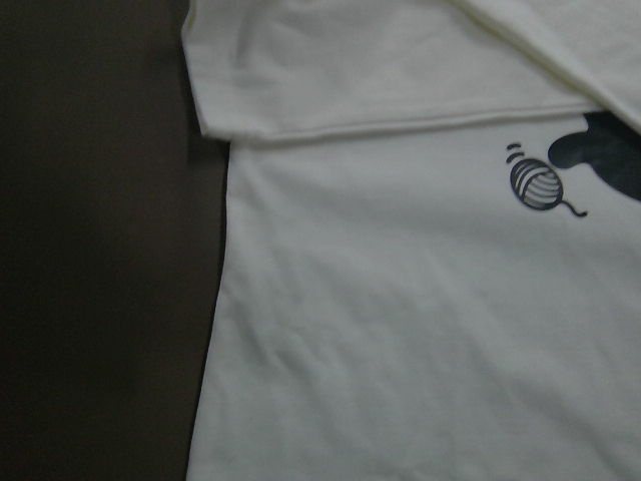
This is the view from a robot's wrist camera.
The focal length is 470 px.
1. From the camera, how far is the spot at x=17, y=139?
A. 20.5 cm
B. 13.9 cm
A
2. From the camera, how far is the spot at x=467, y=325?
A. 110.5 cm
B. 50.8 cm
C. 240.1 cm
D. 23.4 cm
D
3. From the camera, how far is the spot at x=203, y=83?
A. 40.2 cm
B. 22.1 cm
B
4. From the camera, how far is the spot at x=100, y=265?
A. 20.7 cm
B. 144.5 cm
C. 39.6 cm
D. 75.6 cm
A
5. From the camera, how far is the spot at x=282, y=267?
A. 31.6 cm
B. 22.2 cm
B
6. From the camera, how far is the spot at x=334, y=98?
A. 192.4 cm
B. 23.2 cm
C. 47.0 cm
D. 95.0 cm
B
